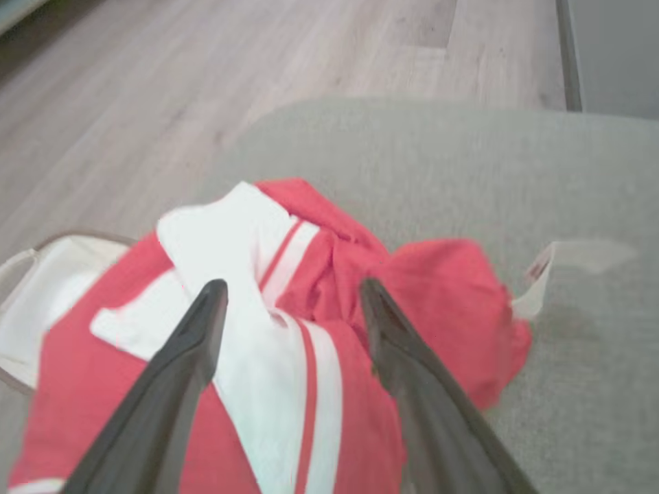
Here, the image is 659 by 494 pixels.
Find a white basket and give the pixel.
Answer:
(18, 302)

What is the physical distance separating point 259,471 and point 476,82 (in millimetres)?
996

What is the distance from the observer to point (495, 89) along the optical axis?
2.848 feet

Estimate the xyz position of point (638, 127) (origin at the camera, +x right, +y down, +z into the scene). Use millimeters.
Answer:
(220, -85, 256)

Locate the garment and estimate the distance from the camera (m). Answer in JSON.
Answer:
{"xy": [278, 330], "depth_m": 0.130}

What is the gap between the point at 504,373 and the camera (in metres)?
0.13

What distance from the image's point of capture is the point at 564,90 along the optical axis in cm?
83.7

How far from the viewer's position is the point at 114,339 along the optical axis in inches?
5.73

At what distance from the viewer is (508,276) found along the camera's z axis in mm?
189

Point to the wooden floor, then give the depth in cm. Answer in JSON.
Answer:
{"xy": [126, 103], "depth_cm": 99.1}

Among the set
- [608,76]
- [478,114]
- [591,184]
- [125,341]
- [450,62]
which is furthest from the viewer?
[450,62]

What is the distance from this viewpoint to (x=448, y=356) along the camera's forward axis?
0.441 ft

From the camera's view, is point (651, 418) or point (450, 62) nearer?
point (651, 418)

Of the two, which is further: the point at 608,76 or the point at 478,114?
the point at 608,76

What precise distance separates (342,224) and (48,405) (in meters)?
0.17

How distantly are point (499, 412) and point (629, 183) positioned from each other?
170mm

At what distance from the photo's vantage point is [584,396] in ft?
0.51

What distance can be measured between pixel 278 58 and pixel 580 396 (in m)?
1.13

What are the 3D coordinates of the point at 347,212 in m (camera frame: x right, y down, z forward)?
(0.012, -0.023, 0.228)

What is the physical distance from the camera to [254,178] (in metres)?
0.26
